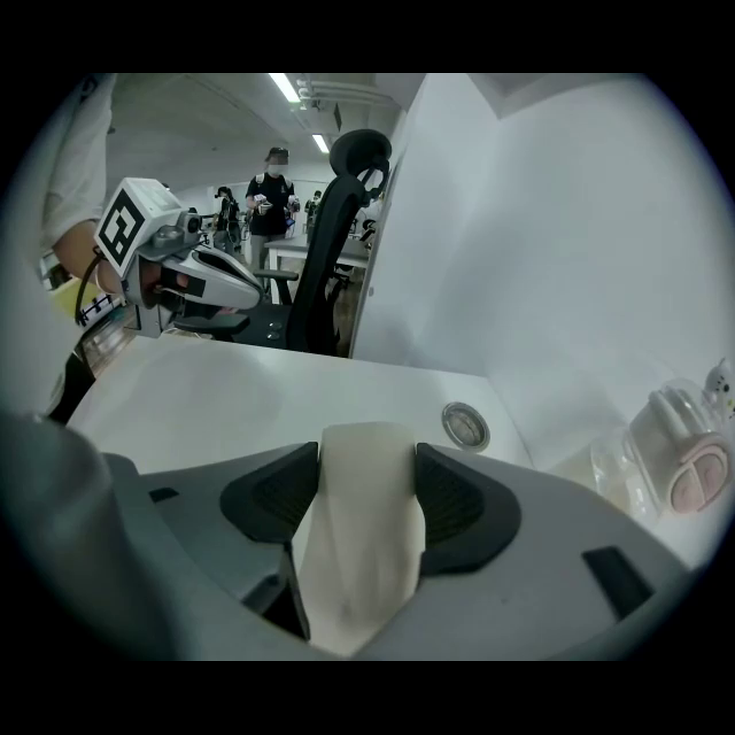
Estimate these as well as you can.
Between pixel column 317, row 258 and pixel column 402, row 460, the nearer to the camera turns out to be pixel column 402, row 460.
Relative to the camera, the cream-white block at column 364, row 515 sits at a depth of 7 centimeters.
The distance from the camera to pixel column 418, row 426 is 18 centimeters.
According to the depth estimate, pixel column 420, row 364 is 53 centimeters from the camera.
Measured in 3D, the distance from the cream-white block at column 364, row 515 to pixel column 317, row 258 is 41 centimeters.
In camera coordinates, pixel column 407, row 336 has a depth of 56 centimeters.
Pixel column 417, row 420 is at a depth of 18 centimeters.
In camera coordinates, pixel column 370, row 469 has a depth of 8 centimeters.
